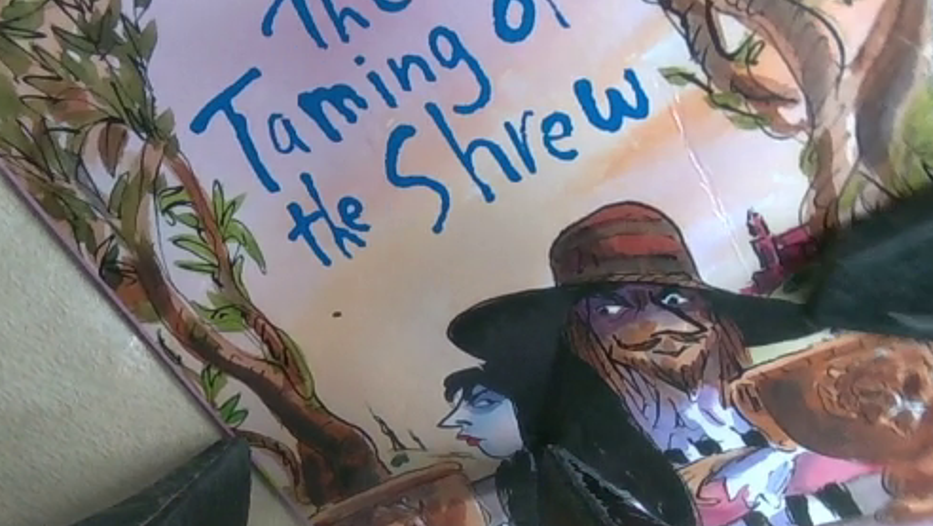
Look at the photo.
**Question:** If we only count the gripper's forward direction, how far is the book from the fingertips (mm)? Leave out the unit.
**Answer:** 19

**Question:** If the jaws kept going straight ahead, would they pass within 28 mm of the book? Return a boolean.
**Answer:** false

